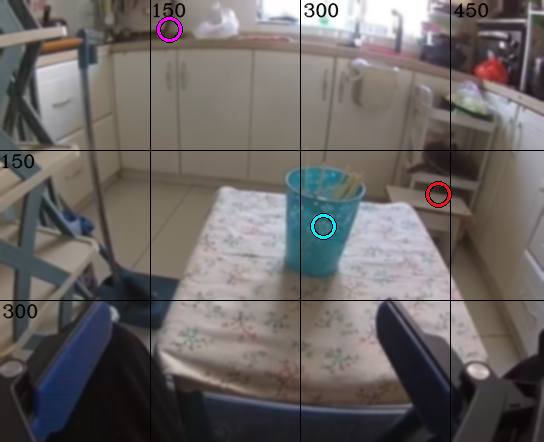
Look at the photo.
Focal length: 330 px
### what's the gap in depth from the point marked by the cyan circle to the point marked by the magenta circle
1.207 metres

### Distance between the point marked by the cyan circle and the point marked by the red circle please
1.032 metres

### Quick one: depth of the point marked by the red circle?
1.293 metres

